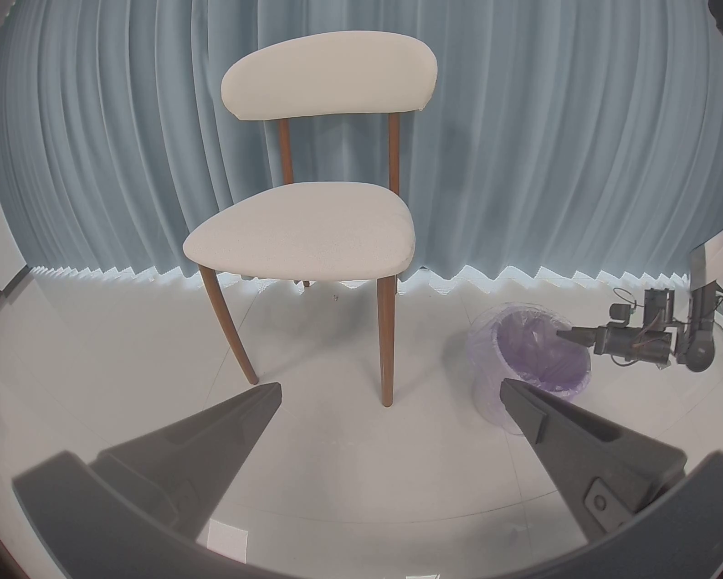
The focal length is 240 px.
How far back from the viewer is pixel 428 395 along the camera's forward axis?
2.059ft

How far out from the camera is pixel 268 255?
0.34m

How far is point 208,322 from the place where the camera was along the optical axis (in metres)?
0.93

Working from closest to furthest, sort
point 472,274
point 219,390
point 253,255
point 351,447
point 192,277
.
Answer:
1. point 253,255
2. point 351,447
3. point 219,390
4. point 472,274
5. point 192,277

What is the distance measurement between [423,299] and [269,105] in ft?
2.72

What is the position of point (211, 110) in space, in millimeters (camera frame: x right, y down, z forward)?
(-483, -538, 549)

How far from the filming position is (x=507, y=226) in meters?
0.78

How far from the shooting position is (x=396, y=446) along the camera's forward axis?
0.54 meters

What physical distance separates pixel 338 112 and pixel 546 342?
76.7cm

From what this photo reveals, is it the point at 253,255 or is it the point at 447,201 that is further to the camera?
the point at 447,201

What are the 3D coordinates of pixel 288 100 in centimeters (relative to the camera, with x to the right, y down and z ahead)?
(-18.5, -44.0, 45.2)

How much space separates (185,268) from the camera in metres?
1.04

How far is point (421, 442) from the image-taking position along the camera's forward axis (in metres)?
0.53

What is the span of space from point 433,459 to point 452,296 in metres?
0.61

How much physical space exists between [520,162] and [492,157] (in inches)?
5.41

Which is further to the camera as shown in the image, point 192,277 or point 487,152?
point 192,277

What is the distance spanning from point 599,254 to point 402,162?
961mm

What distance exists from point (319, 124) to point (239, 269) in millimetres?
541

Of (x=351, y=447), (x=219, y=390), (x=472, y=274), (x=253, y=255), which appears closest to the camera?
(x=253, y=255)

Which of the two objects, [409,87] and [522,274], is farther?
[522,274]

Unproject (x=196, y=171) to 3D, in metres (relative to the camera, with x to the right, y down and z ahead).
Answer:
(-0.619, -0.415, 0.715)

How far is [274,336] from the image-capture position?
0.85 meters

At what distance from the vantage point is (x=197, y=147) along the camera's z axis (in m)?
0.66
